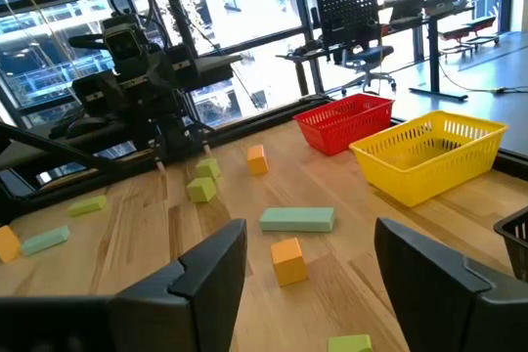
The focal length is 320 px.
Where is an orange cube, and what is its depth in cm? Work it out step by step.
Location: (288, 262)
Endpoints: (282, 242), (294, 282)
Span in pixels = √((294 - 282)² + (282 - 242)²) = 42 px
True span ≈ 4.0 cm
Distance from the camera = focal length · true span / span in pixels = 320 · 4.0 / 42 = 30.5 cm
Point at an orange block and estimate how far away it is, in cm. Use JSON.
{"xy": [3, 240], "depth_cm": 47.5}
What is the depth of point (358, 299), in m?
0.27
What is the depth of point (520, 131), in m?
2.20
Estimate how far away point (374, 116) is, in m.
0.54
